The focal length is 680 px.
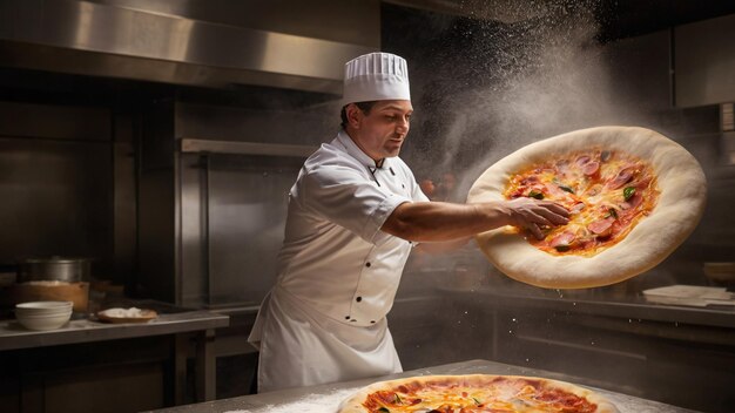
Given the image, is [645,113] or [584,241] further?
[645,113]

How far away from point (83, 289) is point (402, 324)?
1.91 m

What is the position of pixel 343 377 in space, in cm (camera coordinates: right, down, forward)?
(-8, 55, 221)

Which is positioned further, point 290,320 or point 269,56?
point 269,56

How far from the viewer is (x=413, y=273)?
457 cm

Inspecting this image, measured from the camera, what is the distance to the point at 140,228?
14.6 ft

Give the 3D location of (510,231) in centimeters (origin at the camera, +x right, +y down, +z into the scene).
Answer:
(43, 8, 207)

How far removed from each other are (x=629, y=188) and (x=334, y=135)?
264cm

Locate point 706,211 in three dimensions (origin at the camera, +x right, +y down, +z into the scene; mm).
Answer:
(2110, 33, 4266)

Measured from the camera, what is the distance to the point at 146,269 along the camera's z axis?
4.34m

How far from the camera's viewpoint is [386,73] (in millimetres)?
2268

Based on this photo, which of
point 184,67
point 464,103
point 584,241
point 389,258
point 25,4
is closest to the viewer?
point 584,241

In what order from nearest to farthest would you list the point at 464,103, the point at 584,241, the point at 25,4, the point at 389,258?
the point at 584,241
the point at 389,258
the point at 25,4
the point at 464,103

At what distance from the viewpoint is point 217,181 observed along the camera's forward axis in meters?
4.14

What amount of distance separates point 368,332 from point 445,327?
2.47 m

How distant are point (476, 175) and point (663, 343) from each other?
1.39 metres

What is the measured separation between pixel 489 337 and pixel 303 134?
6.06ft

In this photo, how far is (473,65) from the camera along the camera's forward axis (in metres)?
3.83

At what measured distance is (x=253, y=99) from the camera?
420cm

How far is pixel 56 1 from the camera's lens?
9.80 ft

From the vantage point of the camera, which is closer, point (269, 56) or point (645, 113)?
point (269, 56)

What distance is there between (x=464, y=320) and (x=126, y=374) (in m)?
2.26

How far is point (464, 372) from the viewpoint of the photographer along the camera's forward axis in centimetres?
218
